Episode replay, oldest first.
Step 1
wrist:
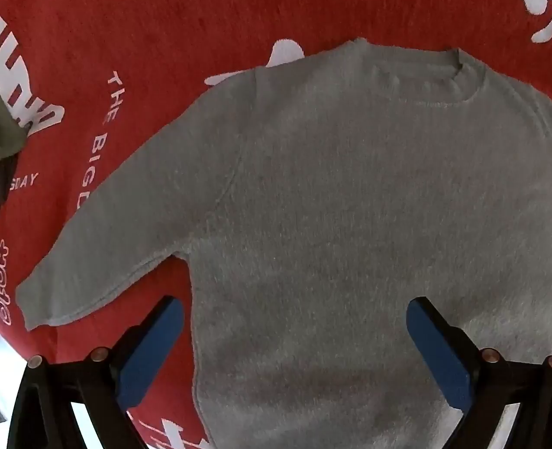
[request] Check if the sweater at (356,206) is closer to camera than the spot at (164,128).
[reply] yes
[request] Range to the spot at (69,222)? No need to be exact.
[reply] approximately 0.27 m
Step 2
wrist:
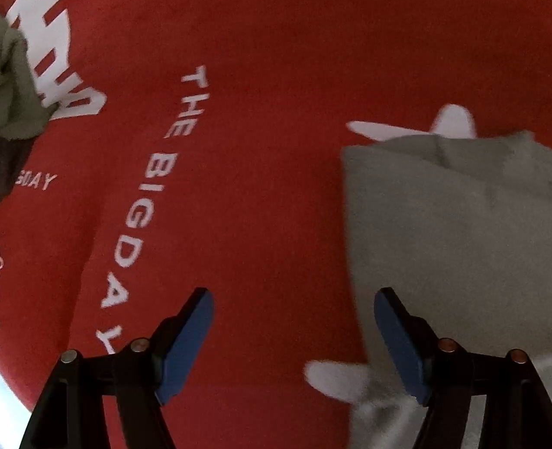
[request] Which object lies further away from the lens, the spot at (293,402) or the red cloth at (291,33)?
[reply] the red cloth at (291,33)
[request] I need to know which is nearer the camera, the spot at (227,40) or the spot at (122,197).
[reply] the spot at (227,40)
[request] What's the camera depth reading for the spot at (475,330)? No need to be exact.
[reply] approximately 0.13 m
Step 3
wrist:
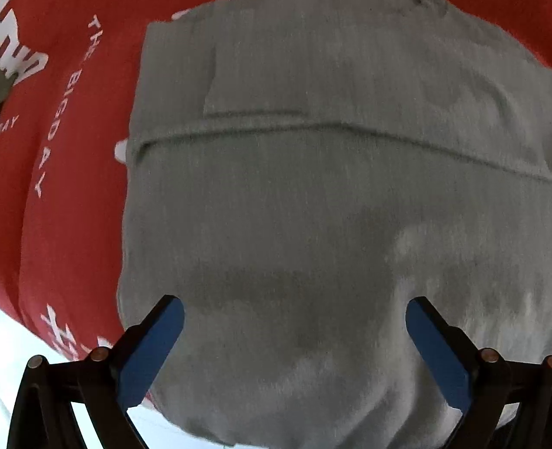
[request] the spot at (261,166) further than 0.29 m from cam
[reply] no
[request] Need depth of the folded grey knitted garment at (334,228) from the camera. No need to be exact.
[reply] approximately 0.18 m
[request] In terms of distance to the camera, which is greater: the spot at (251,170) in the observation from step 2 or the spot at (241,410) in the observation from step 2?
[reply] the spot at (251,170) in the observation from step 2
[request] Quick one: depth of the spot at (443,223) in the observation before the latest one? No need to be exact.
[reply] approximately 0.16 m
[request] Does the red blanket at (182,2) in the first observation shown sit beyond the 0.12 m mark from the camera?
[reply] yes
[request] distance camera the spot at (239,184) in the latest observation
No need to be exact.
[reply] approximately 0.19 m
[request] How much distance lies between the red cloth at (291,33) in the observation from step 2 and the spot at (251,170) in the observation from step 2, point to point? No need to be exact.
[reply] approximately 0.13 m
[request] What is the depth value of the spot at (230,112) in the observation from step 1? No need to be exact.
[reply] approximately 0.23 m
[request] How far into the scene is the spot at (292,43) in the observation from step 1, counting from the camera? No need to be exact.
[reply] approximately 0.24 m
